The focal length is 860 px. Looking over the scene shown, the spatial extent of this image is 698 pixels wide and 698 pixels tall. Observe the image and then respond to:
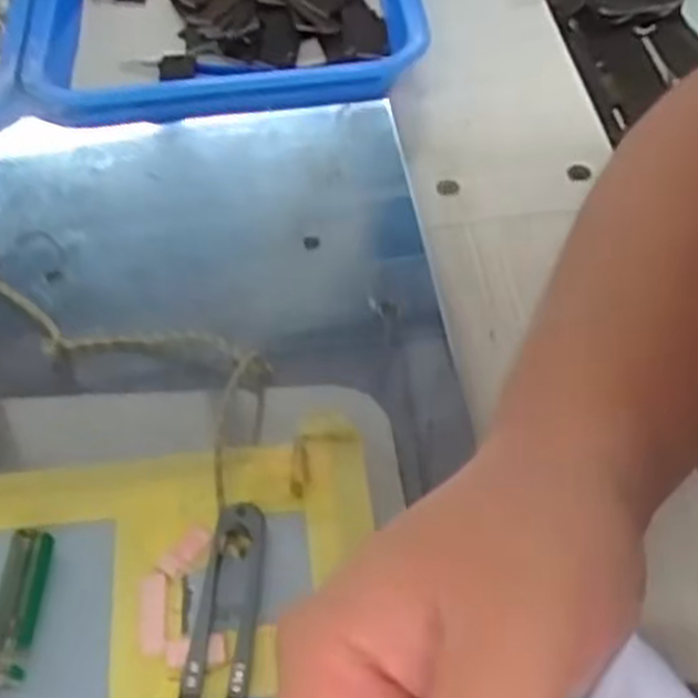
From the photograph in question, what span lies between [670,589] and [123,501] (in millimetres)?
208

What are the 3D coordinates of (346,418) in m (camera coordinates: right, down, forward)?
(-0.001, 0.028, 0.341)

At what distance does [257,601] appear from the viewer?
29.3cm

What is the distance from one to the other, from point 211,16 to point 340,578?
0.44 metres

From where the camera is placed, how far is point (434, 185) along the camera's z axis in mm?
464

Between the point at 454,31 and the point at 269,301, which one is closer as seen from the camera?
the point at 269,301

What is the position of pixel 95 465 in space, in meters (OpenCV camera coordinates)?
(-0.100, 0.047, 0.334)

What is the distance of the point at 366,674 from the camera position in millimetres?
181

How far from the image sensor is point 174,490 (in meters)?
0.32

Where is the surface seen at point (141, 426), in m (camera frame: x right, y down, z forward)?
(-0.084, 0.032, 0.345)

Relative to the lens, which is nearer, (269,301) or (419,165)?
(269,301)

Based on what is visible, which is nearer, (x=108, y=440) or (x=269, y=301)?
(x=108, y=440)

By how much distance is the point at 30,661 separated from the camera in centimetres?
28.1

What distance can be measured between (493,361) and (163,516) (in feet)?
0.55

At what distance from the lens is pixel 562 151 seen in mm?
473

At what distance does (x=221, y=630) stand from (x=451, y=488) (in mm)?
111

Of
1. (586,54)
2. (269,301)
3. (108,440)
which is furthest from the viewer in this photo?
(586,54)

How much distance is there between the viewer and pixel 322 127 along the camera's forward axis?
0.46 meters

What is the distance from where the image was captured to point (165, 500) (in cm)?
32.2

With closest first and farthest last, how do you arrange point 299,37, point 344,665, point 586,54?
point 344,665
point 299,37
point 586,54

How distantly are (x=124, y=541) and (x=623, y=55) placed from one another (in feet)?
2.53

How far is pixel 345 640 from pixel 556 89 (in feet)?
1.31

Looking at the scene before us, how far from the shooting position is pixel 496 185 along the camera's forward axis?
18.36 inches
